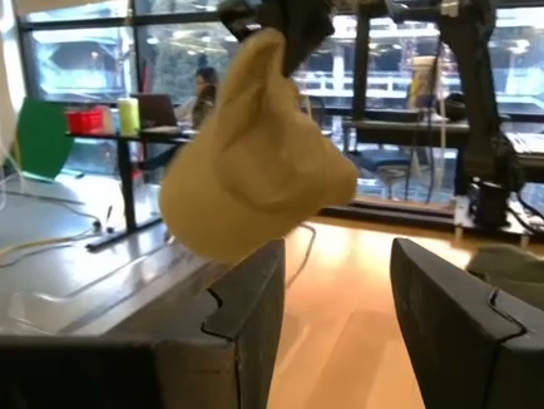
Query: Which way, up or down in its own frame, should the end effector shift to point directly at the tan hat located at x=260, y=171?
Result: Down.
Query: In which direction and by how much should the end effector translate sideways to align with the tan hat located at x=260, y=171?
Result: 5.4 centimetres left.
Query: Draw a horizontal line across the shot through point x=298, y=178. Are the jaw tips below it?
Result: Yes.
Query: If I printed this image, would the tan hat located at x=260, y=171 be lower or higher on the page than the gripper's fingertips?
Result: Higher.
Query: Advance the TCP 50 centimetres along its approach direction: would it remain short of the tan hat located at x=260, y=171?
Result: No.
